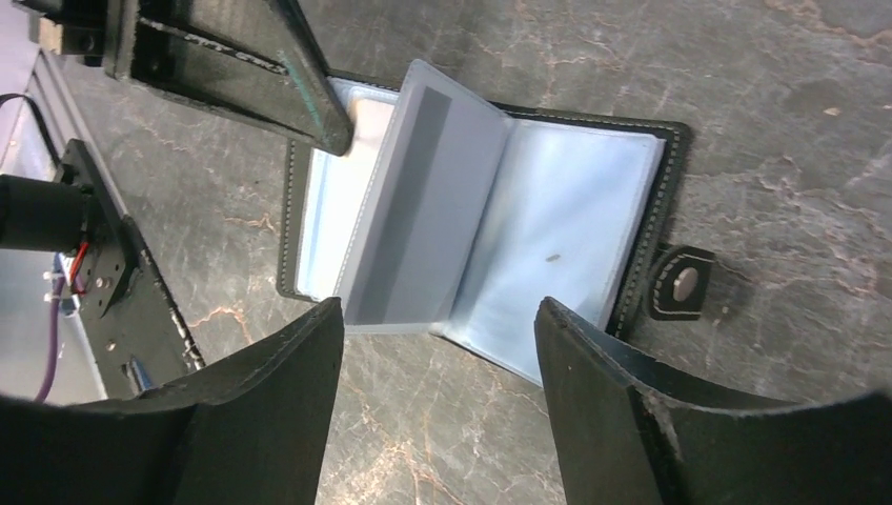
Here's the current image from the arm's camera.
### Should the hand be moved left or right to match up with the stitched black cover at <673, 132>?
right

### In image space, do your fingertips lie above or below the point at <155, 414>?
above

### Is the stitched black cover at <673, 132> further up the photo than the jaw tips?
yes

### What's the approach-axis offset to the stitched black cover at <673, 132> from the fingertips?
about 0.050 m

